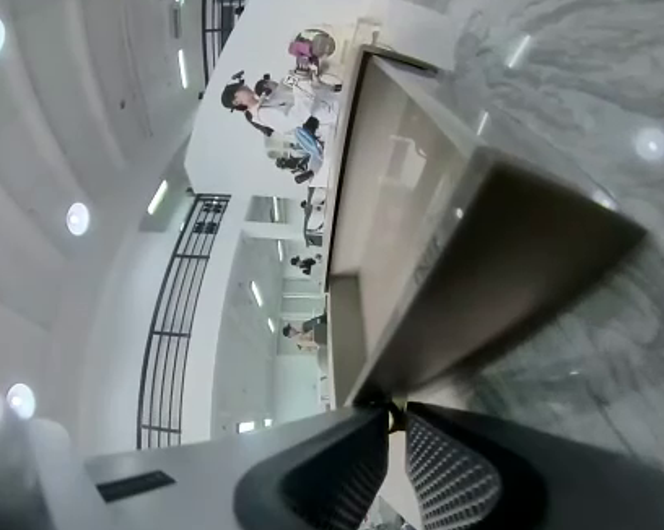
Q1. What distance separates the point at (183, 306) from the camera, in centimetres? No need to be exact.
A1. 425 cm.

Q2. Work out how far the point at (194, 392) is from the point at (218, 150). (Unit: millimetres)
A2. 4021 mm.

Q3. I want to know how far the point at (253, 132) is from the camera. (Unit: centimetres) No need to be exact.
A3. 404 cm.

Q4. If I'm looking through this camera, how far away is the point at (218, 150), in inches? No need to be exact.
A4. 171 in.

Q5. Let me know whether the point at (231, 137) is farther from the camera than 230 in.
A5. No.

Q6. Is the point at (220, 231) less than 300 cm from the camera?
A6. No.

